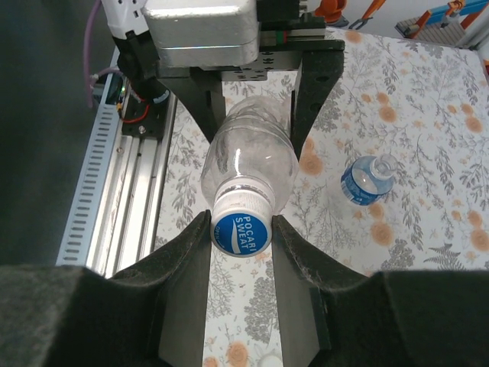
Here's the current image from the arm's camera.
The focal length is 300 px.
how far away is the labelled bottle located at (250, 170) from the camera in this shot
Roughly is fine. 17 cm.
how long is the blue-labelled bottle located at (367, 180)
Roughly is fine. 9 cm.
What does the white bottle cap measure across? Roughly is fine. 3 cm.
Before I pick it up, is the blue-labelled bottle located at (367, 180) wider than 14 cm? No.
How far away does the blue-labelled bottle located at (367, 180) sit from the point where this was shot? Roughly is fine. 41 cm.
